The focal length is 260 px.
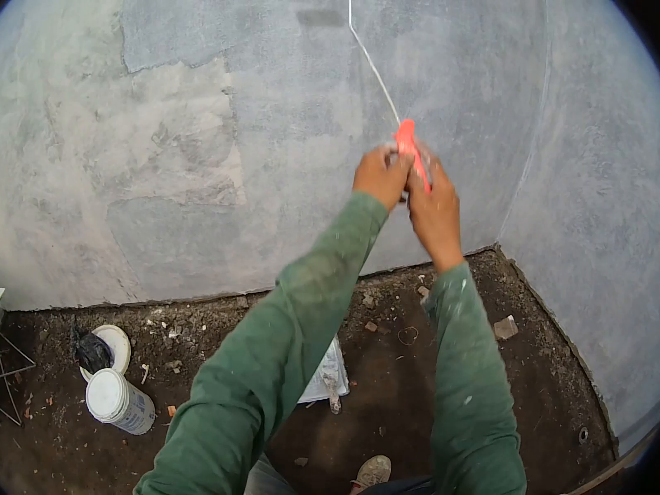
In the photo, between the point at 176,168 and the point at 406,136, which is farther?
the point at 176,168

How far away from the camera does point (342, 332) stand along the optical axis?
936mm

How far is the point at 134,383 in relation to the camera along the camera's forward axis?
2.044ft

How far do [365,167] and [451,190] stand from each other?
116mm

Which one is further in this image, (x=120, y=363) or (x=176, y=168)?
(x=120, y=363)

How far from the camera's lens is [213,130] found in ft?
1.832

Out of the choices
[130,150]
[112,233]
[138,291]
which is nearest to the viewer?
[130,150]

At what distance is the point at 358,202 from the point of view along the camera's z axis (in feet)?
0.927

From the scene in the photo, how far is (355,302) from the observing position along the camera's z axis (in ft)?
3.500

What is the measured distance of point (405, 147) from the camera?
33.2 cm

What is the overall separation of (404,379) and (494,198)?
0.915m

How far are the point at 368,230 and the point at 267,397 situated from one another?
0.212m

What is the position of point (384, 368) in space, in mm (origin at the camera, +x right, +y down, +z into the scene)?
(210, 450, 860)

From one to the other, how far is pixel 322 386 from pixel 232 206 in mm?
641

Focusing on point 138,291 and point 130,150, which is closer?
point 130,150

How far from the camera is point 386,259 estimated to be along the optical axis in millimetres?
1088

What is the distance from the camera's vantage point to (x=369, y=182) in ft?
0.960

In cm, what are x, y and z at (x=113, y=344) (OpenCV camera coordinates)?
(-87.0, 39.7, 69.8)

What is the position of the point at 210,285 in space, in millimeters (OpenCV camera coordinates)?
(-447, 143, 880)

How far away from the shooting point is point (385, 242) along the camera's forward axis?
3.582 ft

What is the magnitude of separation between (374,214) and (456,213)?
11.8 cm

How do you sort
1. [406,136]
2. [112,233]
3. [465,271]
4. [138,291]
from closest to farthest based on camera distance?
[465,271], [406,136], [112,233], [138,291]

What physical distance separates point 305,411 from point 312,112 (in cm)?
90.4
